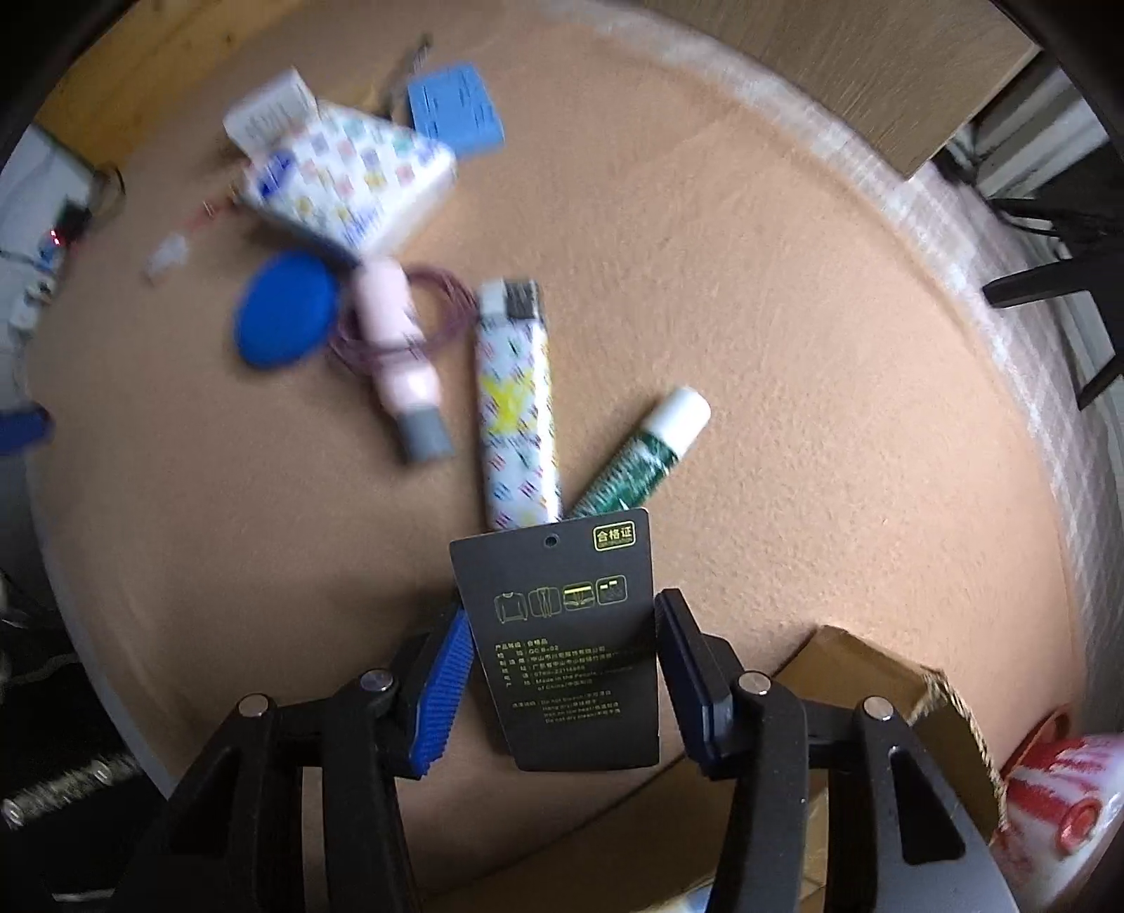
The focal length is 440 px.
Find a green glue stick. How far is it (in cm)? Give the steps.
Position in the image: (640, 457)
Endpoints: (621, 446), (662, 480)
Size in pixels = sqrt((662 - 621)^2 + (480 - 446)^2) = 53 px
Actual size: about 1.8 cm
Distance from the camera = focal length * actual size / size in pixels = 440 * 1.8 / 53 = 14.9 cm
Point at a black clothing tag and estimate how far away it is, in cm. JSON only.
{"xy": [563, 633], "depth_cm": 10.5}
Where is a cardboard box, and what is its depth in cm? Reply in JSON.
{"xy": [879, 675], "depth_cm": 10.2}
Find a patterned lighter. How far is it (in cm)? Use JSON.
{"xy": [517, 415], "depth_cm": 14.7}
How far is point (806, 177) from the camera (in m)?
0.16
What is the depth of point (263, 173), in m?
0.12
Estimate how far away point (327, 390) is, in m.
0.16
